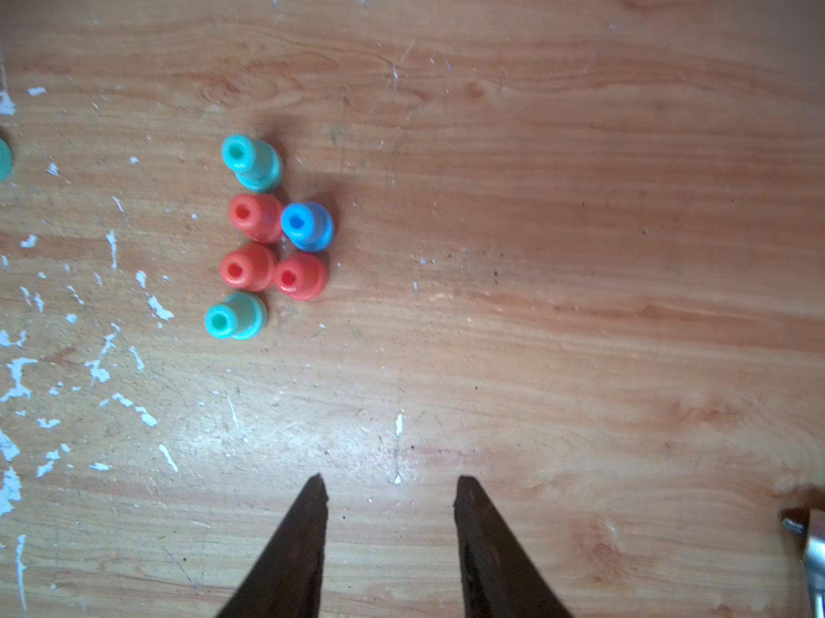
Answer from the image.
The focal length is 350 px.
Determine the axial distance between the fingertips and the teal cap @ 235,318.
(A) 3.7 inches (B) 1.3 inches (C) 2.2 inches

(A) 3.7 inches

Is the tool tip left of the teal cap @ 235,318?
(A) No (B) Yes

(A) No

